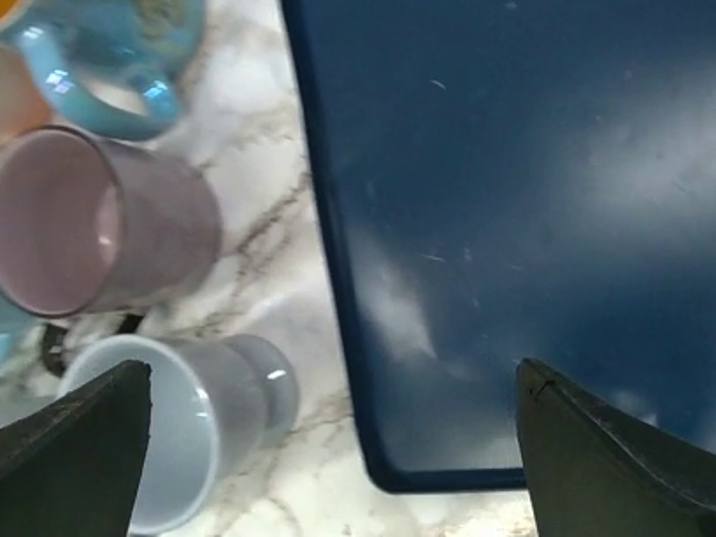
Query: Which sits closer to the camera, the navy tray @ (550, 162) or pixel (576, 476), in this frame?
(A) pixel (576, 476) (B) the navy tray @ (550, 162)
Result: A
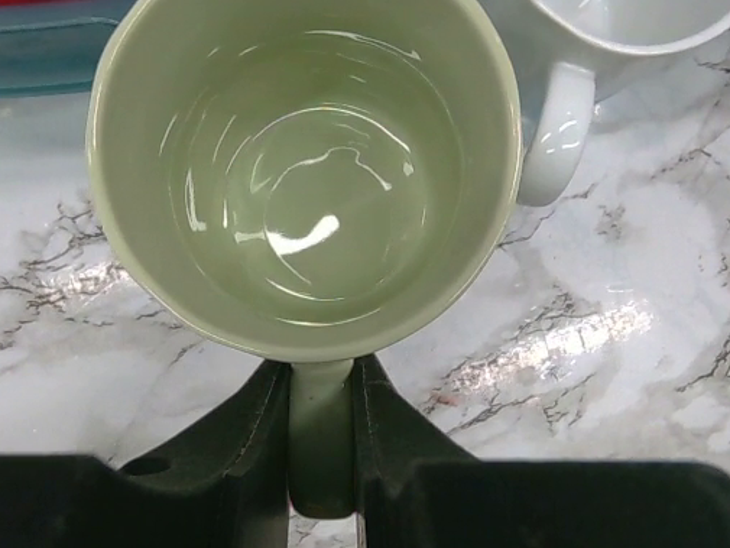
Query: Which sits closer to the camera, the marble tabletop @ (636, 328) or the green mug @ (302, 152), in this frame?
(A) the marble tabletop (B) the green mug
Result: B
